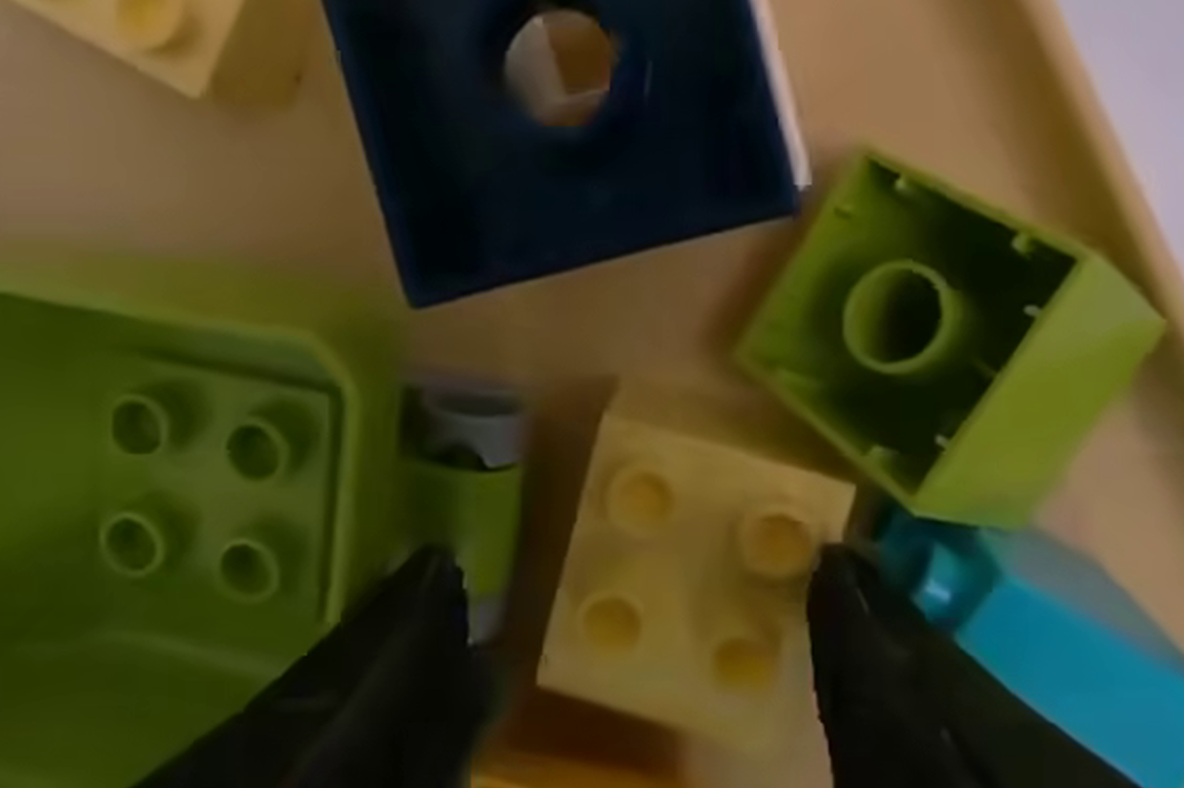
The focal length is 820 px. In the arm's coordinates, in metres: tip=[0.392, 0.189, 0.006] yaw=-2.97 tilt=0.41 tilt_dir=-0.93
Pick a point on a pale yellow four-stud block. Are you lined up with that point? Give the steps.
Pale yellow four-stud block: pixel (695, 570)
Where the gripper would land: (645, 559)
Offset right in the picture: about 0.006 m
Offset up in the picture: about -0.001 m
Picture right, in the arm's axes = (cos(yaw), sin(yaw)) = (cos(-2.97), sin(-2.97)) = (-0.985, -0.171)
Picture up, in the arm's axes = (-sin(yaw), cos(yaw)) = (0.171, -0.985)
Move = offset right * picture right + offset up * picture up = 0.006 * (-0.985, -0.171) + (-0.001) * (0.171, -0.985) = (-0.006, 0.000) m
New position = tip + move = (0.392, 0.189) + (-0.006, 0.000) = (0.386, 0.189) m
Length of the move = sqrt((-0.006)^2 + 0.000^2) = 0.006 m
Lined up (within 0.02 m)? 0.006 < 0.02, so yes
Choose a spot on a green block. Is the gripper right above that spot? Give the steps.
Green block: pixel (947, 328)
Where the gripper would land: (645, 559)
Offset right in the picture: about 0.034 m
Offset up in the picture: about 0.031 m
Picture right, in the arm's axes = (cos(yaw), sin(yaw)) = (cos(-2.97), sin(-2.97)) = (-0.985, -0.171)
Picture up, in the arm's axes = (-sin(yaw), cos(yaw)) = (0.171, -0.985)
Move = offset right * picture right + offset up * picture up = 0.034 * (-0.985, -0.171) + 0.031 * (0.171, -0.985) = (-0.028, -0.036) m
New position = tip + move = (0.392, 0.189) + (-0.028, -0.036) = (0.364, 0.153) m
Length of the move = sqrt((-0.028)^2 + (-0.036)^2) = 0.046 m
Lined up (within 0.02 m)? 0.046 >= 0.02, so no
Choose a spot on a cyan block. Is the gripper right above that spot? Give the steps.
Cyan block: pixel (1073, 644)
Where the gripper would land: (645, 559)
Offset right in the picture: about 0.047 m
Offset up in the picture: about -0.002 m
Picture right, in the arm's axes = (cos(yaw), sin(yaw)) = (cos(-2.97), sin(-2.97)) = (-0.985, -0.171)
Picture up, in the arm's axes = (-sin(yaw), cos(yaw)) = (0.171, -0.985)
Move = offset right * picture right + offset up * picture up = 0.047 * (-0.985, -0.171) + (-0.002) * (0.171, -0.985) = (-0.047, -0.006) m
New position = tip + move = (0.392, 0.189) + (-0.047, -0.006) = (0.345, 0.183) m
Length of the move = sqrt((-0.047)^2 + (-0.006)^2) = 0.047 m
Lined up (within 0.02 m)? 0.047 >= 0.02, so no
